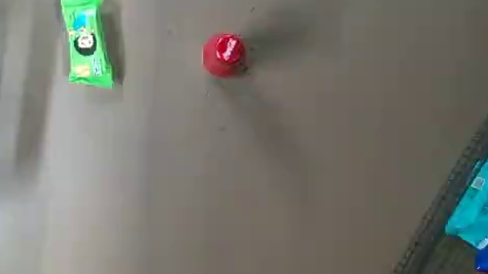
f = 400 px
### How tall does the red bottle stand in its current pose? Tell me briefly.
The red bottle rises 14.0 centimetres from the work surface.

